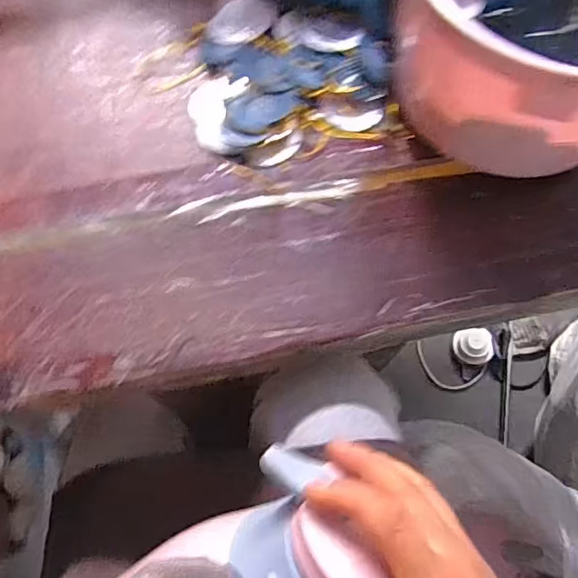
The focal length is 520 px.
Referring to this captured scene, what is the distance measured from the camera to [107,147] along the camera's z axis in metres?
0.44

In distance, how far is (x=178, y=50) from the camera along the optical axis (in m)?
0.47

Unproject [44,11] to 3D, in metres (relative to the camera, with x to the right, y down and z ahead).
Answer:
(-0.231, -0.264, 0.498)

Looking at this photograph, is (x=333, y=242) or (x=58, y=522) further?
(x=58, y=522)

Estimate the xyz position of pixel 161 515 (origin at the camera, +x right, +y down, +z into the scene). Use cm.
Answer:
(-11.9, 21.1, 48.6)

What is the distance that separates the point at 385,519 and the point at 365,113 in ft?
1.07

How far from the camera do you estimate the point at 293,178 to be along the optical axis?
0.43 meters

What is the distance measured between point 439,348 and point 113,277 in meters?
0.84

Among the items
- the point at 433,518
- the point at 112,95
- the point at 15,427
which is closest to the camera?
the point at 433,518

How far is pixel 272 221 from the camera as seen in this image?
0.42 metres

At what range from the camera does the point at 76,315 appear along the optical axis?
0.39 metres

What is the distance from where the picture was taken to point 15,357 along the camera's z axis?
0.38m

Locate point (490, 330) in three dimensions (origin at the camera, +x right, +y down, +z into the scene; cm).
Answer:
(42.7, 8.7, 108.3)

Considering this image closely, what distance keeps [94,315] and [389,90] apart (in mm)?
302

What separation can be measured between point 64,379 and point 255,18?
35.4 cm

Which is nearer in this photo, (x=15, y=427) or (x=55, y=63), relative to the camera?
(x=55, y=63)

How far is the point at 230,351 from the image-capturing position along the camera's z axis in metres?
0.38

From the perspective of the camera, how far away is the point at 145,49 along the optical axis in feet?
1.57

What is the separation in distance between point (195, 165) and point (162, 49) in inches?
5.13

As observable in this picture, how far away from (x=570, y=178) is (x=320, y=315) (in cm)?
23.8

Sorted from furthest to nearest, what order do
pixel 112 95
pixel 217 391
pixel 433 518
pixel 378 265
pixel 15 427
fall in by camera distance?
pixel 15 427 > pixel 217 391 > pixel 112 95 > pixel 378 265 > pixel 433 518

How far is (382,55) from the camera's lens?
0.44 m

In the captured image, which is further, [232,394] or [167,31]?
[232,394]
